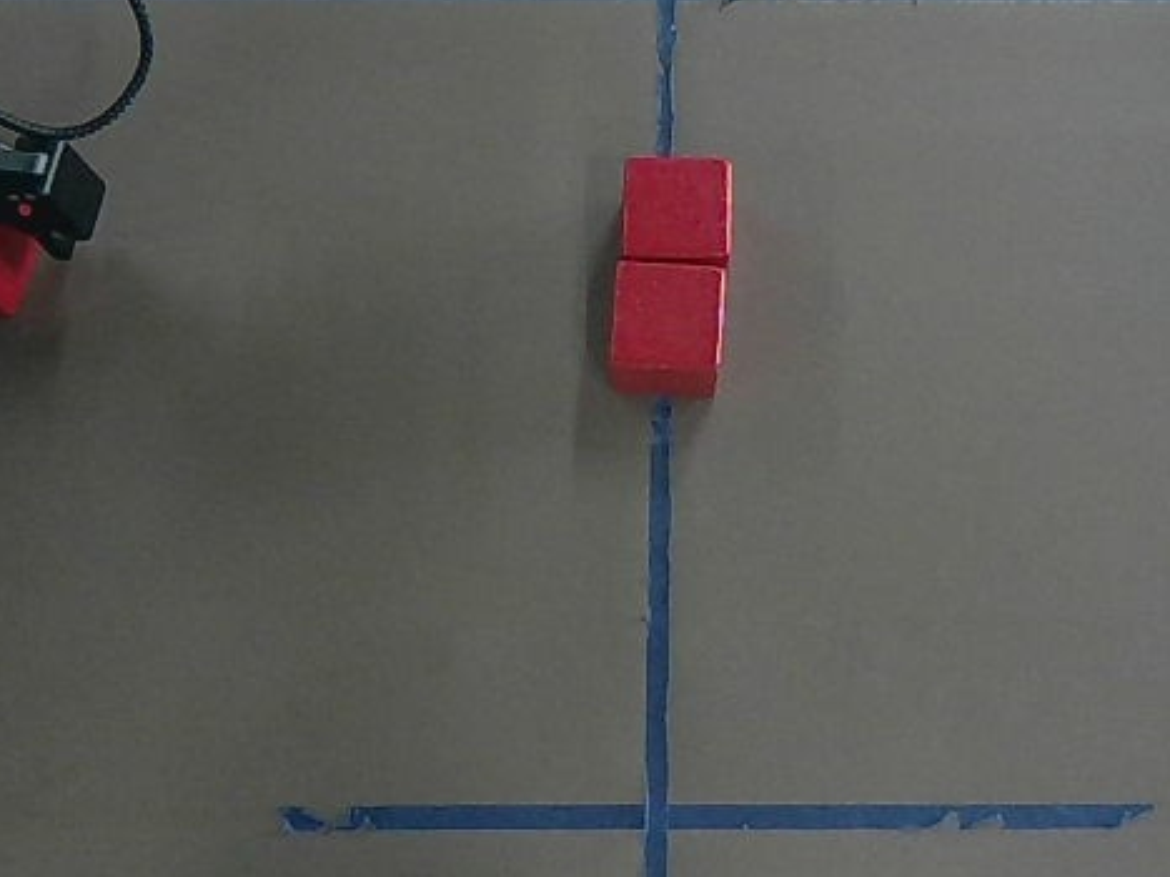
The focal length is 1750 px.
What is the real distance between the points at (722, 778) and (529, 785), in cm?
8.4
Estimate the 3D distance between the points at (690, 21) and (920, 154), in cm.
13.6
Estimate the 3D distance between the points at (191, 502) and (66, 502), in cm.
5.6
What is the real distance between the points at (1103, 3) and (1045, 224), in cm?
12.4
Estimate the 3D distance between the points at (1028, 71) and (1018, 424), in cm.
18.4
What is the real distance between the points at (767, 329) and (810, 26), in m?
0.16
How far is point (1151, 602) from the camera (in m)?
0.79
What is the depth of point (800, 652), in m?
0.78
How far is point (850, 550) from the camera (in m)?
0.80
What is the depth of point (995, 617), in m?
0.79
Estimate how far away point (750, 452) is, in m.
0.82
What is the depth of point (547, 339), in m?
0.83
